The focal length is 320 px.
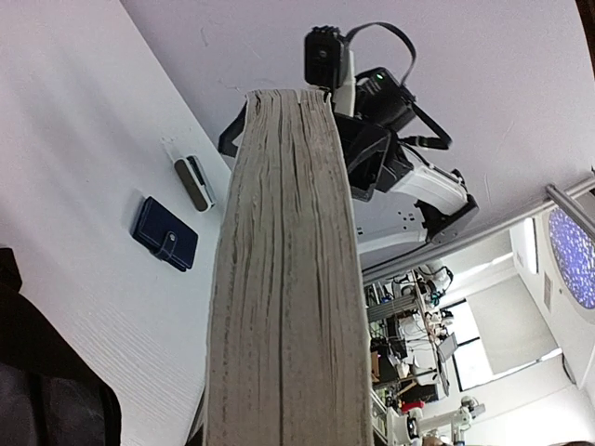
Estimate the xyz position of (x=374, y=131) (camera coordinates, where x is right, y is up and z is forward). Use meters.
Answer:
(0.071, 0.072, 0.254)

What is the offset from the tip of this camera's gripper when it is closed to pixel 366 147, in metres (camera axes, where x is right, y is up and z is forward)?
(0.060, 0.106, 0.145)

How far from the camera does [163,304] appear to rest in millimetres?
401

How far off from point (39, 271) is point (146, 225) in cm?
17.3

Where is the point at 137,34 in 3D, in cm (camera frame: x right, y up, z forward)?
(-33.7, 40.3, 56.4)

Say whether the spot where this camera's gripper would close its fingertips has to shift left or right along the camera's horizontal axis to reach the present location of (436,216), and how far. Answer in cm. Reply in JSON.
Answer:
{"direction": "right", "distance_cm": 26.8}

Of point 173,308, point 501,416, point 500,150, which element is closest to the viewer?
point 173,308

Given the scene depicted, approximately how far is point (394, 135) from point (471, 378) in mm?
5335

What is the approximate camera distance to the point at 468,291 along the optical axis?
4.99 m

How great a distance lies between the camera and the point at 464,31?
0.52 meters

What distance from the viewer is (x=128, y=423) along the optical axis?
0.886 feet

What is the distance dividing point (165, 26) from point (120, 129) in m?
0.33

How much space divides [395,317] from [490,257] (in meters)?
2.66

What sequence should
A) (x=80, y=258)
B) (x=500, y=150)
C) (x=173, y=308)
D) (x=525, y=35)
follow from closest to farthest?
1. (x=80, y=258)
2. (x=173, y=308)
3. (x=525, y=35)
4. (x=500, y=150)

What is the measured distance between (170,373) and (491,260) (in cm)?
556.8

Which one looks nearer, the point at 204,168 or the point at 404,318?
the point at 204,168

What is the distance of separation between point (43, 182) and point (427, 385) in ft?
13.35

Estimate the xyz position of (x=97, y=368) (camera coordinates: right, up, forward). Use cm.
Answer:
(-20.9, -16.4, 27.3)

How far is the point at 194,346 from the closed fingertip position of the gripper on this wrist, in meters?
0.38

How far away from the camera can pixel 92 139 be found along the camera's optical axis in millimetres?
385

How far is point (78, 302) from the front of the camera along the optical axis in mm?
288

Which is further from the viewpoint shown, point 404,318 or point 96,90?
point 404,318

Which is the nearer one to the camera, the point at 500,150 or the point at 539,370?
the point at 500,150

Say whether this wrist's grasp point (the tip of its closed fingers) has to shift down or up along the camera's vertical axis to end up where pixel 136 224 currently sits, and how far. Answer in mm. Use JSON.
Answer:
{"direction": "up", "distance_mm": 42}

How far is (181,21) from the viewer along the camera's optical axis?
0.59 meters

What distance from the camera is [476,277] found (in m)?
4.78

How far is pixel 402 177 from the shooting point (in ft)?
1.35
